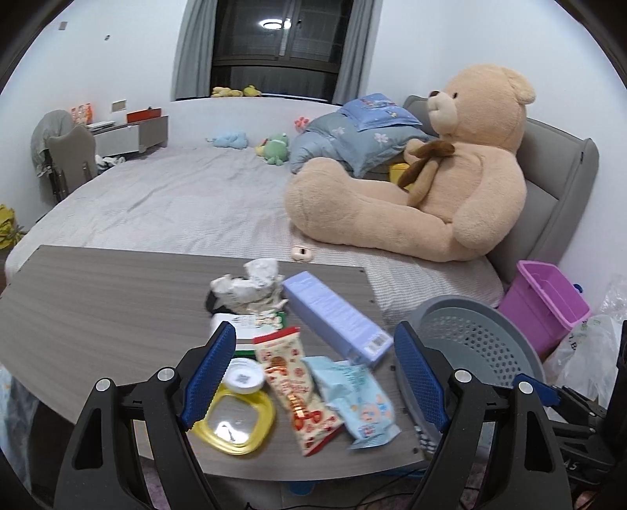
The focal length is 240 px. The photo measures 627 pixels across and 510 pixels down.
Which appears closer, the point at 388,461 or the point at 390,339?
the point at 388,461

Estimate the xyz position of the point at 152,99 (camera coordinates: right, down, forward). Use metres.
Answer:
(-1.250, -1.302, 1.190)

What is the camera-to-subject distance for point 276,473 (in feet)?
0.492

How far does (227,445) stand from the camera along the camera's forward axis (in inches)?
6.24

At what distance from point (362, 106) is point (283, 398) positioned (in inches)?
52.59

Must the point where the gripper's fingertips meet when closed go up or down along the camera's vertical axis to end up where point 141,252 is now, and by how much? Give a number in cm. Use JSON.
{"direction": "up", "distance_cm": 6.3}

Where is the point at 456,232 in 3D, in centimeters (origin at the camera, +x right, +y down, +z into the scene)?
(33.9, -8.4, 50.1)

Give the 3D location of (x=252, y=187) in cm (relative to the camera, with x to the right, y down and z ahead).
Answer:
(-25.1, -32.3, 90.5)

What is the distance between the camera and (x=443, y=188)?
64.6 centimetres

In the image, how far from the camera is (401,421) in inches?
8.02

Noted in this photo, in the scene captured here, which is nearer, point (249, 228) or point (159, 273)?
point (159, 273)

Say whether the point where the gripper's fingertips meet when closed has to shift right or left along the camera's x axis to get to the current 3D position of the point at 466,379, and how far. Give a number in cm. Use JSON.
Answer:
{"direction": "right", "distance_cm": 5.3}

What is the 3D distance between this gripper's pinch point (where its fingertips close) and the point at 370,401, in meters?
0.119

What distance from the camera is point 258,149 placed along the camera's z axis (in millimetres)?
1363

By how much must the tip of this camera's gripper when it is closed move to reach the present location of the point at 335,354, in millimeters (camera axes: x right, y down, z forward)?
(24, 65, 136)

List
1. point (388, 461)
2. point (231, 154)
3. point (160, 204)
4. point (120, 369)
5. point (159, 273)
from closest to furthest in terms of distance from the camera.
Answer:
point (388, 461)
point (120, 369)
point (159, 273)
point (160, 204)
point (231, 154)

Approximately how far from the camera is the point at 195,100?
4.262 feet

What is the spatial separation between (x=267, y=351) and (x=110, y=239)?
631 mm

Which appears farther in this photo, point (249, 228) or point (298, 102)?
point (298, 102)

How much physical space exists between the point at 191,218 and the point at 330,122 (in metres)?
0.909

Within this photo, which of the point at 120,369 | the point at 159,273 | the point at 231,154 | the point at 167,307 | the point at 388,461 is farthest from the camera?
the point at 231,154

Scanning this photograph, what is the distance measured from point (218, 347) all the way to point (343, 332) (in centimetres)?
18.0

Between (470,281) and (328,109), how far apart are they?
1517 millimetres

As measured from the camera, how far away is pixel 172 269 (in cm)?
33.1

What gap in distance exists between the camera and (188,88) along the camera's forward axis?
129.3 centimetres

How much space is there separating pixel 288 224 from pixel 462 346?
55.3 centimetres

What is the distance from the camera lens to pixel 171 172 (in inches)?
37.64
